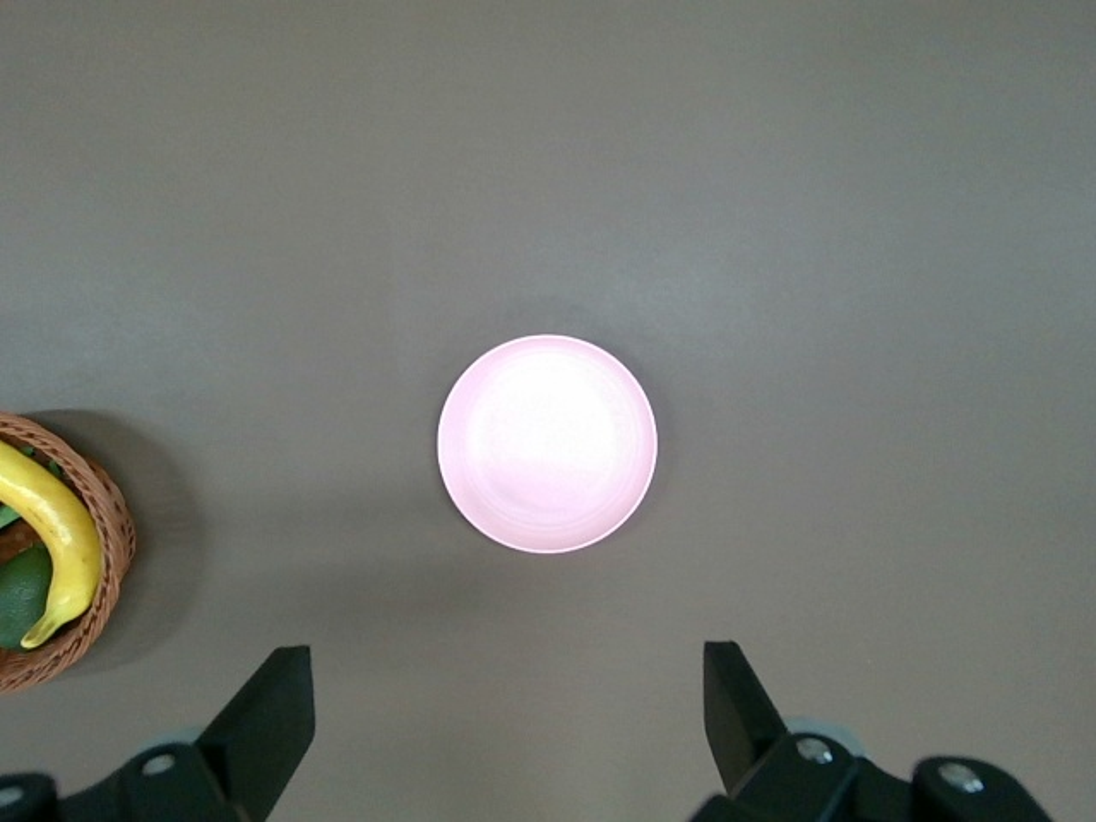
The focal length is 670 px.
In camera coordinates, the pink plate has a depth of 24.1 inches.
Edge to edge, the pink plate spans 7.8 inches.
